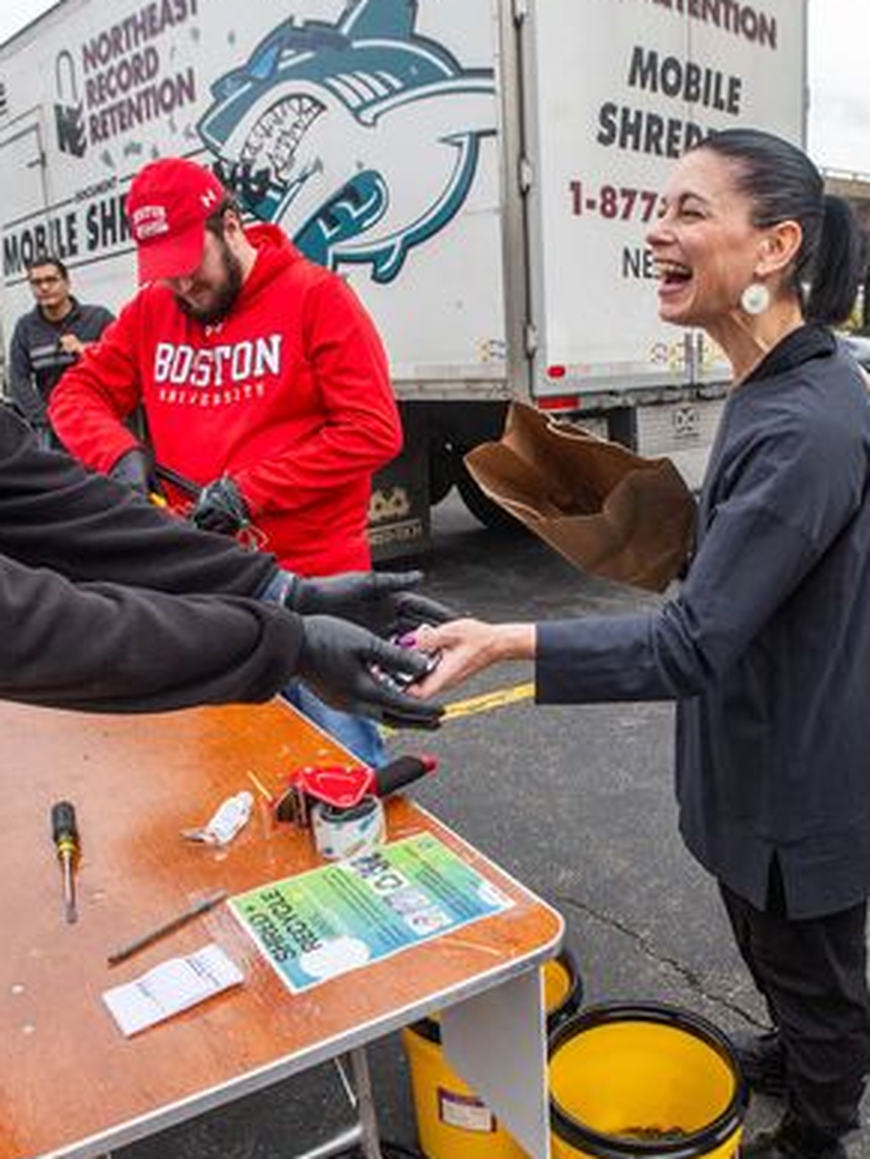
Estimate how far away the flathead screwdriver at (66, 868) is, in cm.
185.7
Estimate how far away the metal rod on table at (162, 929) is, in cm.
160.5
